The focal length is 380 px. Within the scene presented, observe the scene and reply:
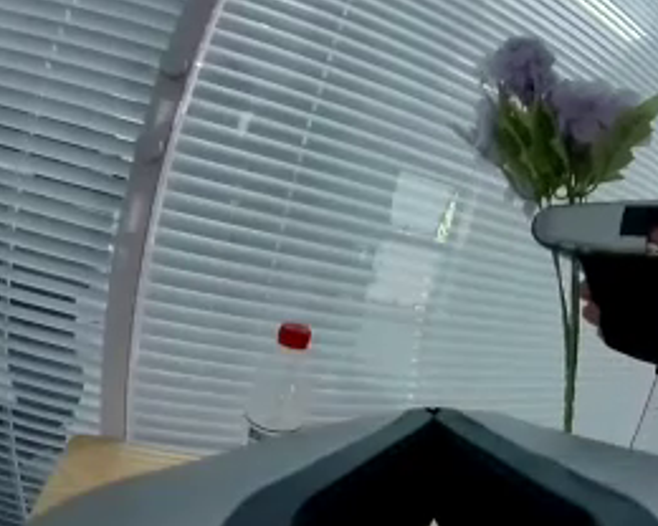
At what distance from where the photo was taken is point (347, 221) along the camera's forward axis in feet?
1.657

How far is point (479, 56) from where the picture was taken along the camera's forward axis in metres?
0.488

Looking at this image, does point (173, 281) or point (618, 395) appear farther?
point (618, 395)

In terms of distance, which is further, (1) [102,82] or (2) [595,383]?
(2) [595,383]

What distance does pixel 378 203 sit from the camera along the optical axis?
50.7 cm

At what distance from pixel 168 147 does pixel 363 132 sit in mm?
241

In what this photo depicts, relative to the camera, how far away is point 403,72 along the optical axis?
18.76 inches

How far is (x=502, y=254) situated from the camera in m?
0.555

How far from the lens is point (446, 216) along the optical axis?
0.527 m

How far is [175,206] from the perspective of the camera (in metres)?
0.462

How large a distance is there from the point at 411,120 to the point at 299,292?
0.907ft

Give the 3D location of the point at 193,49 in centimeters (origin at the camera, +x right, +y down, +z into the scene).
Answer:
(-16.1, -23.3, 39.8)

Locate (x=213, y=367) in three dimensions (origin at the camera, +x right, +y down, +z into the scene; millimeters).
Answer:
(-152, 136, 506)

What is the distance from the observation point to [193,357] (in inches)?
19.60

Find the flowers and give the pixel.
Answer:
[558,130]

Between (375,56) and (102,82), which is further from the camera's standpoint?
(375,56)

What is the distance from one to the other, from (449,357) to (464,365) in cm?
3.4

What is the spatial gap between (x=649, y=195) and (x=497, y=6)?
1.637 feet
